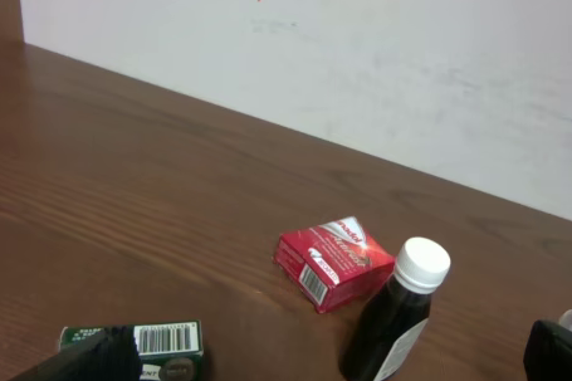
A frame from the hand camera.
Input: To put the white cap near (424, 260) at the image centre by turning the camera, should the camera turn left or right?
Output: Right.
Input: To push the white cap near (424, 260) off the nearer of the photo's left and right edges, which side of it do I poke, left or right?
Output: Left.
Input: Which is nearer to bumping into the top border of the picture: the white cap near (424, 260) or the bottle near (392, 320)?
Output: The white cap.
